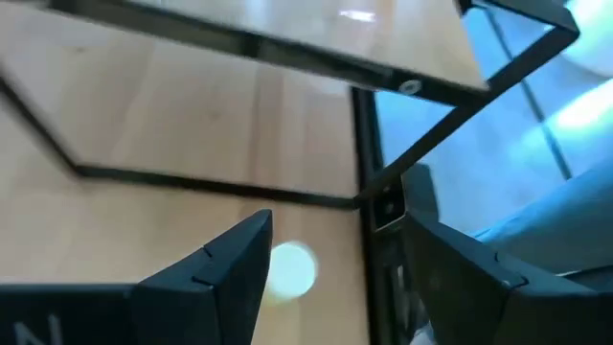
Compared with the jaws, the whitish bottle located at (286, 266) is off to the left.
The distance between the lens and the whitish bottle located at (286, 266) is 15.3 centimetres.
